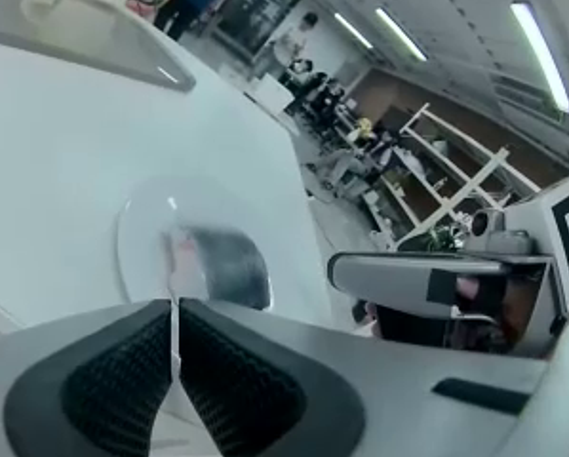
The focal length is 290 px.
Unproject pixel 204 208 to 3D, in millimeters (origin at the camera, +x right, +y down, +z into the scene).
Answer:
(-60, -14, 214)

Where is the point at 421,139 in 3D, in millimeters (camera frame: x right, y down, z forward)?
(2208, -1270, 4500)

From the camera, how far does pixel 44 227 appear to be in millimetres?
103

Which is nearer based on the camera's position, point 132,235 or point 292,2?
point 132,235

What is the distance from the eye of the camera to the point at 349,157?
12.194 feet

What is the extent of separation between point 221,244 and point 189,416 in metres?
0.090

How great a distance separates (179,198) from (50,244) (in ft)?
0.343

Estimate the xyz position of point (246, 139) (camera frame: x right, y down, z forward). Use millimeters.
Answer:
(-50, -125, 397)

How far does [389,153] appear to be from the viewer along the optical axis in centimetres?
430.3

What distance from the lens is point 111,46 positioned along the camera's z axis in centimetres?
24.7

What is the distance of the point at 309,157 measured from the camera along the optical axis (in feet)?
13.704

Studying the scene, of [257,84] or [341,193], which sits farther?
[341,193]

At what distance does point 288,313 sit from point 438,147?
4.969m

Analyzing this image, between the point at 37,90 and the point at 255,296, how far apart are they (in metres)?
0.205

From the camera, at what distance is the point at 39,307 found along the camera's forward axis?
0.285 feet

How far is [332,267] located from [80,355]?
16.1cm

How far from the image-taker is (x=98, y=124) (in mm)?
170

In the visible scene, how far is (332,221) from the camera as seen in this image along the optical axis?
3289 mm

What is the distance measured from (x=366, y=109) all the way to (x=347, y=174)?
1.971 meters

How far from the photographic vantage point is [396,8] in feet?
13.178

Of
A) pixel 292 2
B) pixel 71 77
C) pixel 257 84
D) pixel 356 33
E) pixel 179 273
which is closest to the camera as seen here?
pixel 179 273

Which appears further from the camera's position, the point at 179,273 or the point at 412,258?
the point at 412,258

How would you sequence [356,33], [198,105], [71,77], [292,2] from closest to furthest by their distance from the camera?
[71,77] < [198,105] < [292,2] < [356,33]
